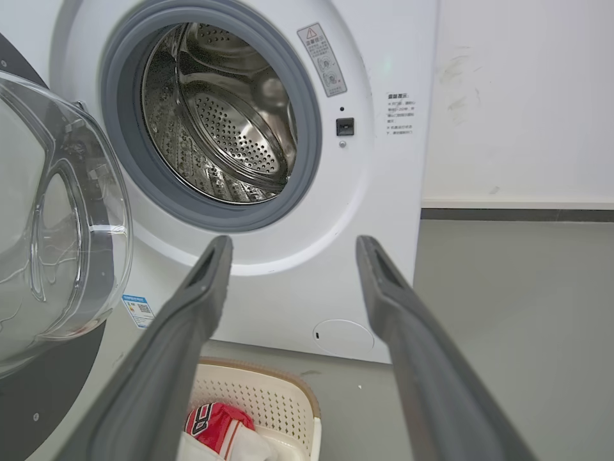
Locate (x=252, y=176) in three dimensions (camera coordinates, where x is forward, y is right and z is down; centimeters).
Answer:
(88.8, -15.8, -15.5)

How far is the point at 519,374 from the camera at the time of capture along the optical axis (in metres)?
0.62

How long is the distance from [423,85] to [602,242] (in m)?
0.92

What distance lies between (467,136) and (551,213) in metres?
0.37

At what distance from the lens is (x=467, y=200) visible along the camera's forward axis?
3.360 ft

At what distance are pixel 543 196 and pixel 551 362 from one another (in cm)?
54.7

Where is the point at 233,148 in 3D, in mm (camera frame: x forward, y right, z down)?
(858, -206, -228)

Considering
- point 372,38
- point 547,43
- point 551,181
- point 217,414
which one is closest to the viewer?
point 372,38

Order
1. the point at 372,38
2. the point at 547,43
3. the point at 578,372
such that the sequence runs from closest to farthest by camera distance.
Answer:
the point at 372,38 < the point at 578,372 < the point at 547,43

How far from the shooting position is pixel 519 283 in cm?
81.3

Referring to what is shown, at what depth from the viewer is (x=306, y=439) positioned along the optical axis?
487 millimetres

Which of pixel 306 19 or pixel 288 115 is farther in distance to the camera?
pixel 288 115

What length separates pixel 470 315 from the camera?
0.74 metres

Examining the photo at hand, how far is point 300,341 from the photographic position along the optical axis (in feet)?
2.10

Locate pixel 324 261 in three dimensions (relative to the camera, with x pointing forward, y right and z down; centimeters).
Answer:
(50.8, 2.6, 4.8)

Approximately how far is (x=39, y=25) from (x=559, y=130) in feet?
3.77

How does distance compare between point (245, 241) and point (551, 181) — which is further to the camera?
point (551, 181)

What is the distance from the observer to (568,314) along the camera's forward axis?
0.72 metres

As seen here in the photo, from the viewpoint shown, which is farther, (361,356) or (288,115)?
(288,115)

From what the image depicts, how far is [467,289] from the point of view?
2.667 feet

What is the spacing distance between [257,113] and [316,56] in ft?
1.51

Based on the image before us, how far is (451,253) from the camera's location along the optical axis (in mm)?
934

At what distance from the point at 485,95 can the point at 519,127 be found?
0.439 feet
